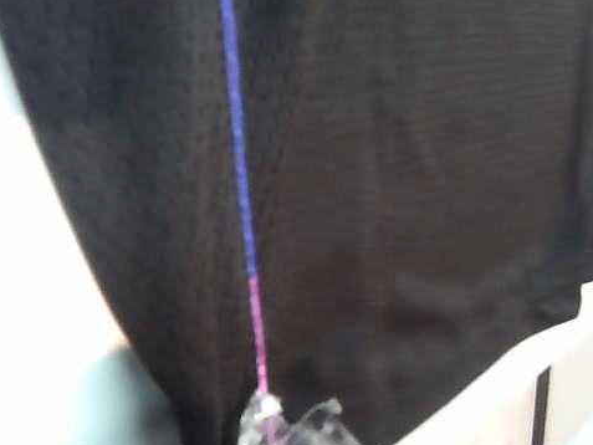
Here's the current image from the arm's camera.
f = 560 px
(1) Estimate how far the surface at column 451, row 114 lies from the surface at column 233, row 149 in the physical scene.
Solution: 8.9 cm.
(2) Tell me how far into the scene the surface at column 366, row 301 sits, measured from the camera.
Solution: 15.3 cm.
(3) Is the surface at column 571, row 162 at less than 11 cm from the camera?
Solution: No.
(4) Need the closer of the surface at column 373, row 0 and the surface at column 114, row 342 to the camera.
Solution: The surface at column 114, row 342.
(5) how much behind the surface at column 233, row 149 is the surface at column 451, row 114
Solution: 6.5 cm.
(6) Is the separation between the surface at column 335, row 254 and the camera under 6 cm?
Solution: No.
